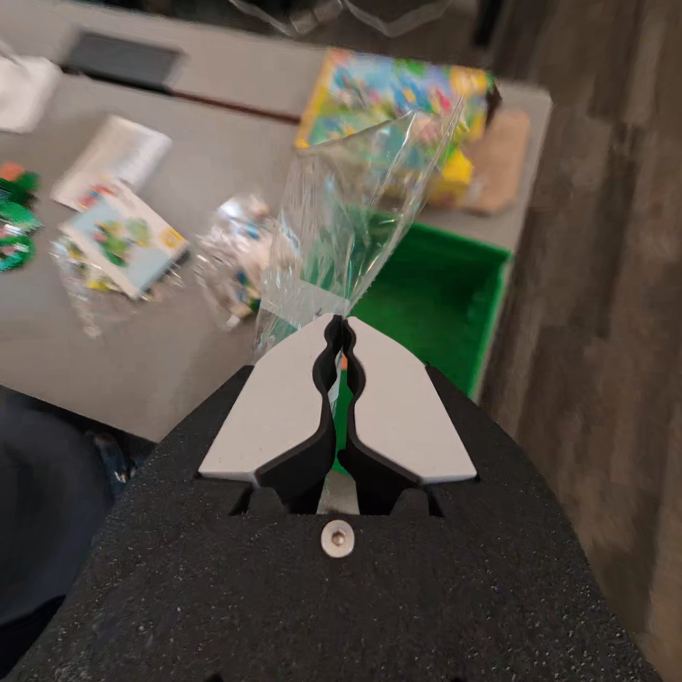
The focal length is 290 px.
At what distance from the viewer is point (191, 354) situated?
443 mm

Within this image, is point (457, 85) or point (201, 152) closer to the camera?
point (457, 85)

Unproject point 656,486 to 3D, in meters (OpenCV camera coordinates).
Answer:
(1.091, 0.502, 0.988)

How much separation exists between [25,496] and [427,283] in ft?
2.051

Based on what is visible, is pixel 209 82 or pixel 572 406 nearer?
pixel 209 82

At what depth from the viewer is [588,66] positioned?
4.389ft

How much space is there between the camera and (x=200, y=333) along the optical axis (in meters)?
0.449

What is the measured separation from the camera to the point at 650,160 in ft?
4.030

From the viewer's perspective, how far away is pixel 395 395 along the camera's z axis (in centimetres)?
8.4

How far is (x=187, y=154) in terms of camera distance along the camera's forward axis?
20.32 inches

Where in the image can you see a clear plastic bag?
(350,229)

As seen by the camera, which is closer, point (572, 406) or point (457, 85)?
point (457, 85)

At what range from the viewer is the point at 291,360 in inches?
3.82

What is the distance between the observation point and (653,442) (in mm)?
1014

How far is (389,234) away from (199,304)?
16.51 inches

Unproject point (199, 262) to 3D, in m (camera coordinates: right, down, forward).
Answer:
(-0.232, -0.130, 0.473)

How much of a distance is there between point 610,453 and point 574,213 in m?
0.957

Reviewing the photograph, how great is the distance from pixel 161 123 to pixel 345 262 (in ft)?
2.083
